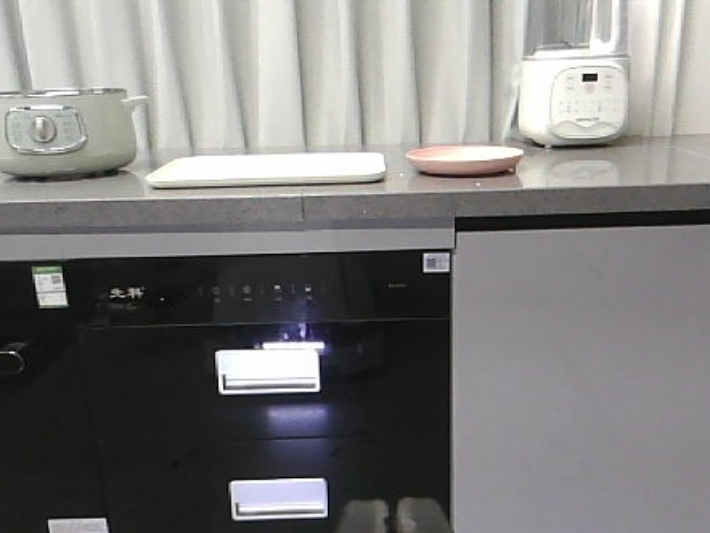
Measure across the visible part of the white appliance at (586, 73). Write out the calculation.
Physical size ≈ 20.3 cm
Opposite edges: (521, 73), (627, 73)
Apparent size = 627 - 521 = 106 px
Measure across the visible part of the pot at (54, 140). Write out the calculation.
Physical size ≈ 14.3 cm
Opposite edges: (54, 89), (54, 175)
Apparent size = 175 - 89 = 86 px
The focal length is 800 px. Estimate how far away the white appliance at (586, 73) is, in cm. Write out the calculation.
Distance = focal length * physical size / apparent size = 800 * 20.3 / 106 = 153.2 cm
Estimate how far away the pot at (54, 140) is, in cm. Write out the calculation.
Distance = focal length * physical size / apparent size = 800 * 14.3 / 86 = 133.0 cm
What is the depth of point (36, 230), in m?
1.18
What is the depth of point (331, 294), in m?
1.23
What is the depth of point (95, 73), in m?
1.70
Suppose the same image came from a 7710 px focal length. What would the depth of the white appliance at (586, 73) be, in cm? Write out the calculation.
Distance = focal length * physical size / apparent size = 7710 * 20.3 / 106 = 1476.5 cm
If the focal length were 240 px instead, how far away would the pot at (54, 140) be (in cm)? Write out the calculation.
Distance = focal length * physical size / apparent size = 240 * 14.3 / 86 = 39.9 cm
